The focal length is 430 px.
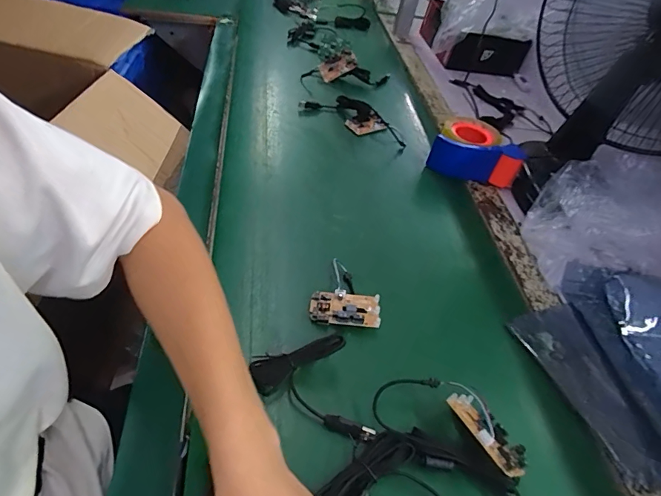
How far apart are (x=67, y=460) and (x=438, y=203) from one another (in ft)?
2.023

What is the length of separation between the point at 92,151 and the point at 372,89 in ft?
2.467

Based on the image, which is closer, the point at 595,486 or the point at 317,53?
the point at 595,486

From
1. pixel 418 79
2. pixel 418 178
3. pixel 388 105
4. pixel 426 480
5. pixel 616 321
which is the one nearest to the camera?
pixel 426 480

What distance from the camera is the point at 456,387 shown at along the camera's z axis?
439mm

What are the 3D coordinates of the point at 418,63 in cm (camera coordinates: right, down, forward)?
(22.6, -47.9, 113.9)

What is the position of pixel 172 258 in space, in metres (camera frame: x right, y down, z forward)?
(-0.133, 0.008, 0.349)

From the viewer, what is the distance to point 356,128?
0.825 m

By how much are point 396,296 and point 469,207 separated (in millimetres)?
245

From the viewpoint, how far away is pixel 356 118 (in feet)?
2.762

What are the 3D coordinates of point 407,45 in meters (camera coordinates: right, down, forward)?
(0.208, -0.554, 1.198)

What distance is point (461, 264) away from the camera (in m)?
0.623

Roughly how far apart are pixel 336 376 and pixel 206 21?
1050 millimetres

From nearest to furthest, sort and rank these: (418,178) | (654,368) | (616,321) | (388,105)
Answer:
(654,368) < (616,321) < (418,178) < (388,105)

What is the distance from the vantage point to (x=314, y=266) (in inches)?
22.34

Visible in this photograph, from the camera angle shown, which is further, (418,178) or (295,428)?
(418,178)

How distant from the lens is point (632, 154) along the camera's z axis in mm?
653

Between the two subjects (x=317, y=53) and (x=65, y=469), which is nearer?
(x=65, y=469)

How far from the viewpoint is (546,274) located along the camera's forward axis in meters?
0.621

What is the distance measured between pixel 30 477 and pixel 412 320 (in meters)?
0.427

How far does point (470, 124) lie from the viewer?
808 mm

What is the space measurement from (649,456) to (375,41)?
1115 mm

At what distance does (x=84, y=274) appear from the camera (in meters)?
0.308
